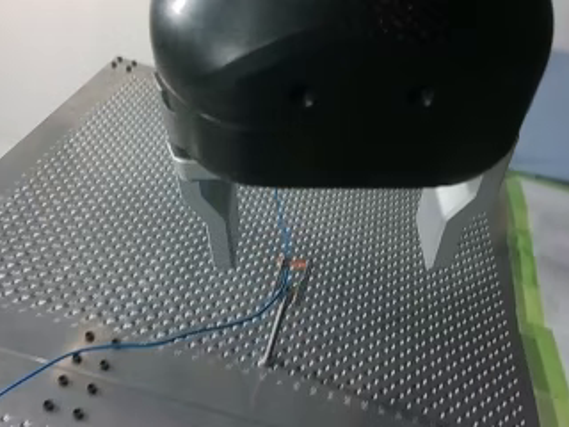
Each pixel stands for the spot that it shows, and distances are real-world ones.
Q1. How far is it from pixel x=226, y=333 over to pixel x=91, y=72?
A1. 1.31 metres

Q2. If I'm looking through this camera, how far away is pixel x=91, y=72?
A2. 1.69 metres

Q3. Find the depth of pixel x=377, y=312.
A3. 0.72 metres

